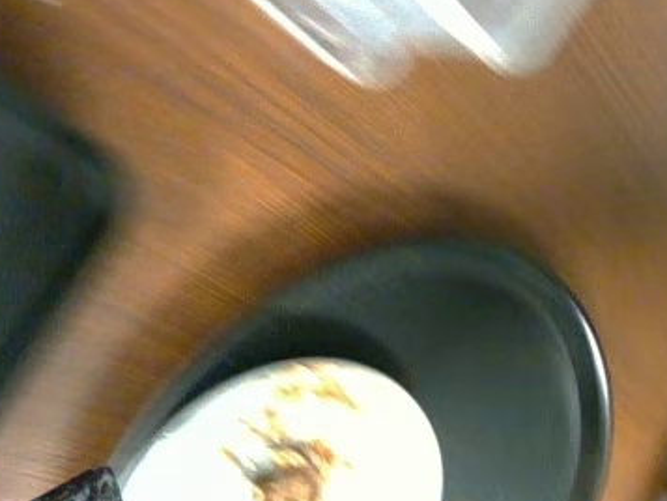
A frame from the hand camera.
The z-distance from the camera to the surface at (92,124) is 25.5 cm.
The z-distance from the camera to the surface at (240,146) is 28.3 cm.
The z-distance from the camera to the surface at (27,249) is 25.3 cm.
